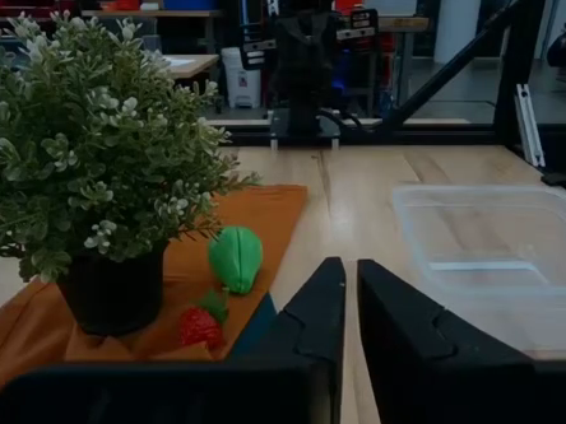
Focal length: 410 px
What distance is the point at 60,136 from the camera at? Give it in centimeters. The depth is 22.0 cm.
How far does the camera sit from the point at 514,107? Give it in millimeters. 698 mm, roughly.
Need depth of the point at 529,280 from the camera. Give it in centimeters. Depth: 37.1 cm.
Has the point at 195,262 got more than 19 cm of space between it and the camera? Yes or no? yes
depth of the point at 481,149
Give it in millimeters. It's roughly 708 mm from the lens.
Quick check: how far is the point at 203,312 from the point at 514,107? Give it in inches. I get 26.0 in.
